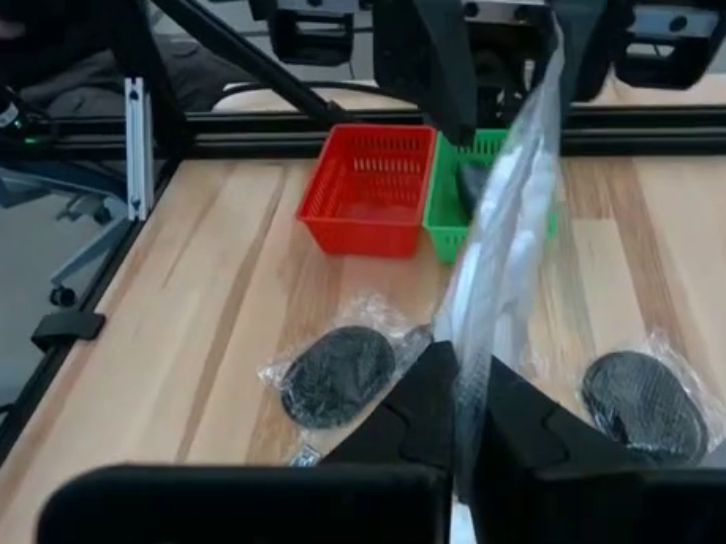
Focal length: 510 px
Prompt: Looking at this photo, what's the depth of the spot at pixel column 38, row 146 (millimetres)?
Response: 681mm.

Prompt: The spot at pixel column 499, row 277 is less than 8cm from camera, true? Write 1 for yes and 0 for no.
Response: 0

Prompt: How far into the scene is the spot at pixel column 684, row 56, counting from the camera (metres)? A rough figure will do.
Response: 0.20m.

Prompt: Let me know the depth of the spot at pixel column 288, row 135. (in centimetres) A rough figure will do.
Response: 63cm.

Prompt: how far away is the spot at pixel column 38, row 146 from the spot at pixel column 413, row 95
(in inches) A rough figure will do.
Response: 26in.

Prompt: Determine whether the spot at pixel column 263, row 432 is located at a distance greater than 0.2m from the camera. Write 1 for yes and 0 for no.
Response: 1

